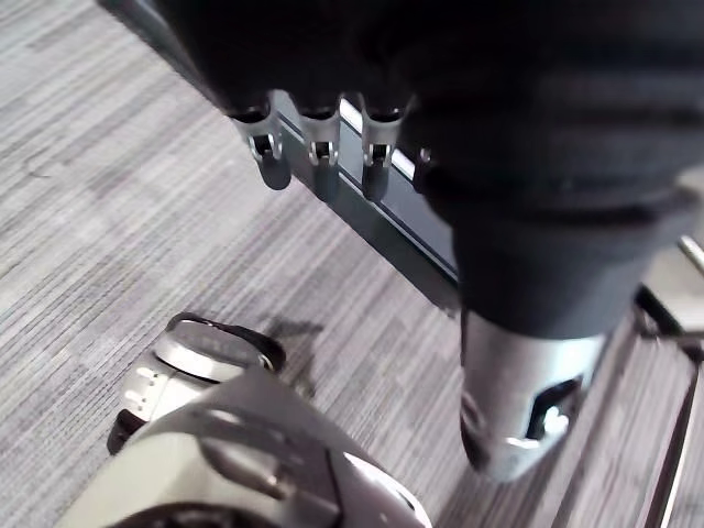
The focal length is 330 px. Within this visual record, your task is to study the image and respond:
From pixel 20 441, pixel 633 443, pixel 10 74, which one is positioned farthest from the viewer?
pixel 633 443

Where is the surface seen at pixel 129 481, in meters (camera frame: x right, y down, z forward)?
(-0.087, 0.078, 0.124)

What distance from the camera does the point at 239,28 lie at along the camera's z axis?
7.1 cm

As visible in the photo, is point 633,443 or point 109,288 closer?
point 109,288

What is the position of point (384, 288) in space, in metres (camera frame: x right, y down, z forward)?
(0.042, 0.028, 0.608)

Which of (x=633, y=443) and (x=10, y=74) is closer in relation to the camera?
(x=10, y=74)

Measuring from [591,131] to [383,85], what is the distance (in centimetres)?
4.3

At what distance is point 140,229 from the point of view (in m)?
0.515

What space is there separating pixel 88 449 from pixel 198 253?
0.300 m

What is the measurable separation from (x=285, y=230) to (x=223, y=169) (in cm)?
14.5

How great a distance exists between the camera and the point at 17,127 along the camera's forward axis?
0.494m

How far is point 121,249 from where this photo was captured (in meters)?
0.502

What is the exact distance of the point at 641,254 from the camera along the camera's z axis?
0.061 meters

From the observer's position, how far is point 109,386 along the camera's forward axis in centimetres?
46.4

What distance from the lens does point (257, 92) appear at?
0.094m

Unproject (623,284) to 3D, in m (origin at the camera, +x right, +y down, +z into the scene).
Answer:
(0.052, 0.002, 0.066)

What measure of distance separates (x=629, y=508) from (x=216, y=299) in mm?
895

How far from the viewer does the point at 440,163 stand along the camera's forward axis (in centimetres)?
6.8

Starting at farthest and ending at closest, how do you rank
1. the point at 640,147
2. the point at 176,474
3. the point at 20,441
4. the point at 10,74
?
the point at 10,74
the point at 20,441
the point at 176,474
the point at 640,147

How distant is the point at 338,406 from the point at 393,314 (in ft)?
0.597

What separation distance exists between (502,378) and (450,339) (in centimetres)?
56.3

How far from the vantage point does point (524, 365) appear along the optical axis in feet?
0.262

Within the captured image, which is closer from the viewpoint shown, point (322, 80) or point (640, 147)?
point (640, 147)
